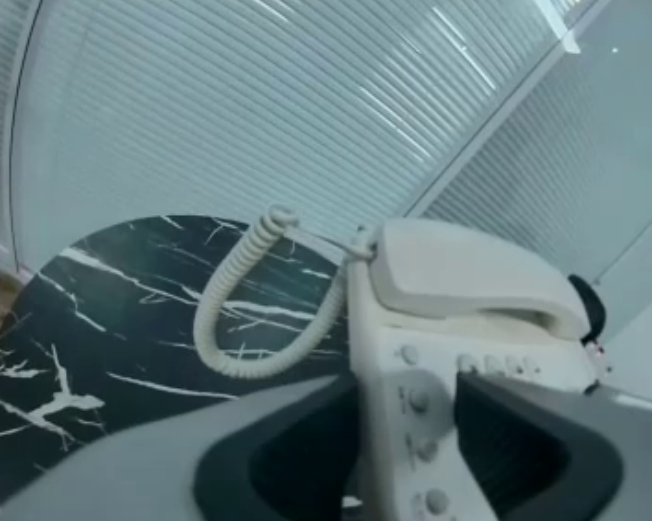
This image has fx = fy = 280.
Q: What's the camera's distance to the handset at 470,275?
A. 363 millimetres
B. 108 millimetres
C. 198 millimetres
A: B
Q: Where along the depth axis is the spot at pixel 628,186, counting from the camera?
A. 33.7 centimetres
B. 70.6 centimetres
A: B
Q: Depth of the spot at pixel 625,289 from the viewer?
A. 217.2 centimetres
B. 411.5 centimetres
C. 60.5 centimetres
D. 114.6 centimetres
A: D
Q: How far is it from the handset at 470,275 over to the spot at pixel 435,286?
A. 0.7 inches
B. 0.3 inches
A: A
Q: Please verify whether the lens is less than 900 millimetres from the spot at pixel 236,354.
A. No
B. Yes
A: B
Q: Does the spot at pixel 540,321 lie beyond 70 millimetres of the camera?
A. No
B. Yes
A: B
